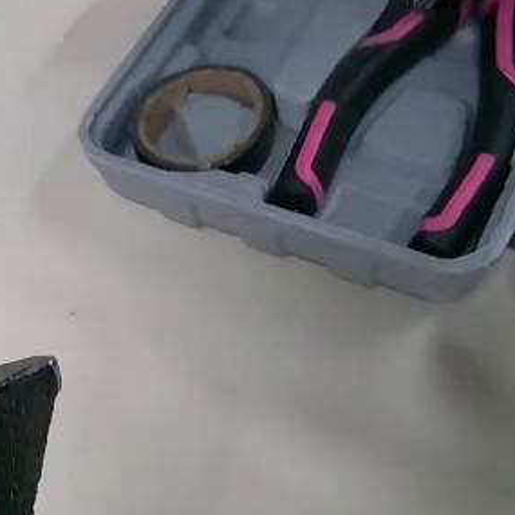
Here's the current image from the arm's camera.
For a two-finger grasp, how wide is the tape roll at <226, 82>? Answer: about 4.3 centimeters
